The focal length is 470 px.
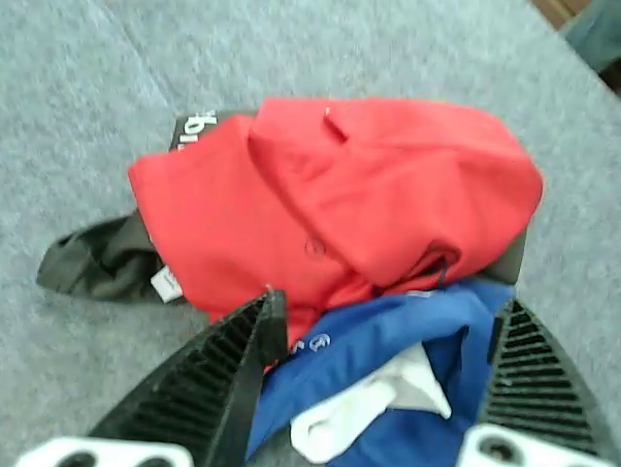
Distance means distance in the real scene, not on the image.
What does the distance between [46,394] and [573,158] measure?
39.9 centimetres

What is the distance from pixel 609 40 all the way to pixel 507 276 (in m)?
0.833

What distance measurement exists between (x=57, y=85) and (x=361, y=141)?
0.670 ft

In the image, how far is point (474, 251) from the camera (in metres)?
0.252

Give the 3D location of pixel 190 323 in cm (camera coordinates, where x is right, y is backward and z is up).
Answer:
(-7.5, -29.5, -5.7)

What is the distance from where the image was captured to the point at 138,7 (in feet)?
1.071

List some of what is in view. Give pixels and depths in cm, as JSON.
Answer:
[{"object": "dark garment", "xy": [91, 261], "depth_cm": 26.5}, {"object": "red shirt", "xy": [338, 190], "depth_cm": 25.3}, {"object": "blue shirt", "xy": [380, 331], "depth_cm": 22.6}]

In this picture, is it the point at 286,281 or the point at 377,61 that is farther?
the point at 377,61

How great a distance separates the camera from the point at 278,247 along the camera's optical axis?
0.249 metres

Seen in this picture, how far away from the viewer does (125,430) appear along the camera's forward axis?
81mm

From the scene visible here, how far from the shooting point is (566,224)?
0.354 meters

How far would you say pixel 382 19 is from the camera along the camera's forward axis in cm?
35.9

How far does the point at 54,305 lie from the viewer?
0.284m

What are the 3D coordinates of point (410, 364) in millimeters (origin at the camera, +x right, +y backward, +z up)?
(50, -237, -65)

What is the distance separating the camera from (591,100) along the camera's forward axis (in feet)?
1.245

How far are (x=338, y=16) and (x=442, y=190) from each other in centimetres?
17.8

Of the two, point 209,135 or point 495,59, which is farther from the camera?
point 495,59

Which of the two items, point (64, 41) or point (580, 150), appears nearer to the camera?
point (64, 41)
